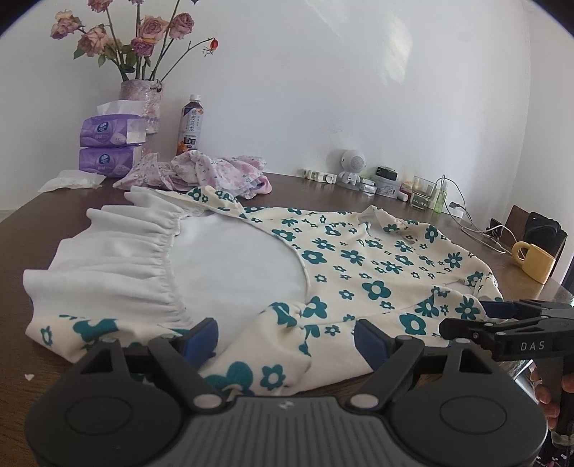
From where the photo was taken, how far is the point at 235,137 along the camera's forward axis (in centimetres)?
74.7

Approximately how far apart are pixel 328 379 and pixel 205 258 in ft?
0.548

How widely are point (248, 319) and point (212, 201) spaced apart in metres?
0.244

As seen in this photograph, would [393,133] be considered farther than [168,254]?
Yes

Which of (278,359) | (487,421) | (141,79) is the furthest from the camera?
(141,79)

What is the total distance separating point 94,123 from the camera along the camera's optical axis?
0.414m

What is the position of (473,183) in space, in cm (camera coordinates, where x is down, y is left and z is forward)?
(-40.1, -97.9, 111.3)

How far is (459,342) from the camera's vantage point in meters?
0.084

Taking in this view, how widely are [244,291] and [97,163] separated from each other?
49.6 centimetres

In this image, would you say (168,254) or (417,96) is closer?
(168,254)

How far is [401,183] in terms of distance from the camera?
919 millimetres

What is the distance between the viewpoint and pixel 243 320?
19.3cm

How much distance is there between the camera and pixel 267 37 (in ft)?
2.004

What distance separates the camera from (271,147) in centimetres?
79.6

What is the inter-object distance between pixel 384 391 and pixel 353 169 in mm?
879

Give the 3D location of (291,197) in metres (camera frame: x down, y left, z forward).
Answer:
(-0.134, -0.011, 0.571)

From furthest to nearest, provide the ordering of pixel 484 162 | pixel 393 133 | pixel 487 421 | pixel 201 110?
pixel 484 162 > pixel 393 133 > pixel 201 110 > pixel 487 421

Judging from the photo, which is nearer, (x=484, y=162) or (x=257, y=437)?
(x=257, y=437)

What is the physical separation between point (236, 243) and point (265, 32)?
743mm

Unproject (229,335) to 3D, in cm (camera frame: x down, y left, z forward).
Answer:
(5.2, 3.9, 17.6)

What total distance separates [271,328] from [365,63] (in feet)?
3.194

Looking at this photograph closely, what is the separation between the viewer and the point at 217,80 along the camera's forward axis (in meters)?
0.643

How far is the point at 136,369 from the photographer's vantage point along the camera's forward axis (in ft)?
0.261
